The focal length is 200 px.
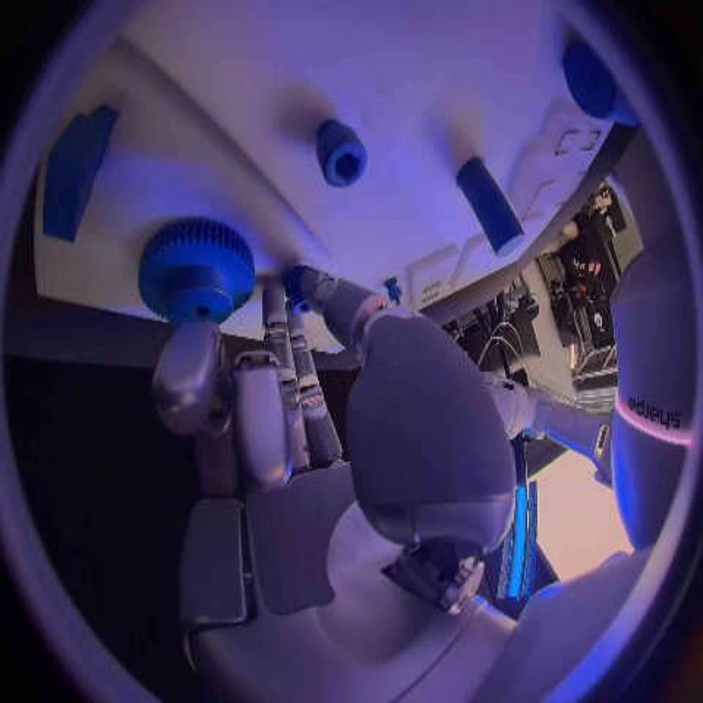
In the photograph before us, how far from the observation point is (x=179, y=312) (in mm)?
77

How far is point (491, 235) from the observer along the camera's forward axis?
7.3cm

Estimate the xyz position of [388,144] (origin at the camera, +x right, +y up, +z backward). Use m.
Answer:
(0.016, 0.063, -0.058)

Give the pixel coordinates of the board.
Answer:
[440,88]

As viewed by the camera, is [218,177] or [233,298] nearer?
[218,177]

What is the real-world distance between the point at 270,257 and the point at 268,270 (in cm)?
1.1

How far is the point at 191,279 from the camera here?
0.068 meters

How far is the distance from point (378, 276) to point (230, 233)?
12.9cm

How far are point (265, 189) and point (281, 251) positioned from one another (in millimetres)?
38

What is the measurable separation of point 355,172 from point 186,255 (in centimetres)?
7.0

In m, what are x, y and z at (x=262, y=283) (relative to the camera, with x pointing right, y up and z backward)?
(-0.054, 0.037, -0.122)

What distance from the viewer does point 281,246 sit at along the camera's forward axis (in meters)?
0.099

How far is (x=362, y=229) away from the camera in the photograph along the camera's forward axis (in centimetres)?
10.5

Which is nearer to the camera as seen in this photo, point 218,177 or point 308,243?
point 218,177

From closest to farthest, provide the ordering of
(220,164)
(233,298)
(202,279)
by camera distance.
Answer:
(220,164), (202,279), (233,298)

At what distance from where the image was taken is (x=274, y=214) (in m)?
0.078

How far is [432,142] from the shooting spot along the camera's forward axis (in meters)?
0.059

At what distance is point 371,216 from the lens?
96 mm
